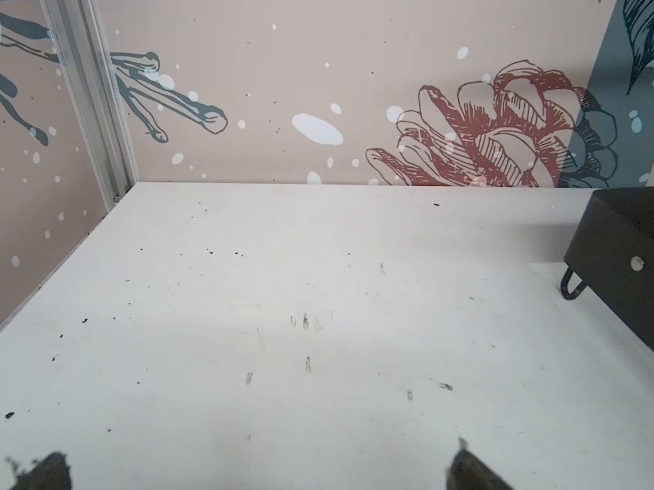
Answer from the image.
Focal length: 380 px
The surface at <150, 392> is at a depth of 224 mm.
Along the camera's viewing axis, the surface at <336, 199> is 433 mm out.
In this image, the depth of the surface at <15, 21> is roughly 325 mm.
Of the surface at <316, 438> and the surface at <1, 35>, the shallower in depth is the surface at <316, 438>.
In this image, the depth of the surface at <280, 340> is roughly 266 mm.
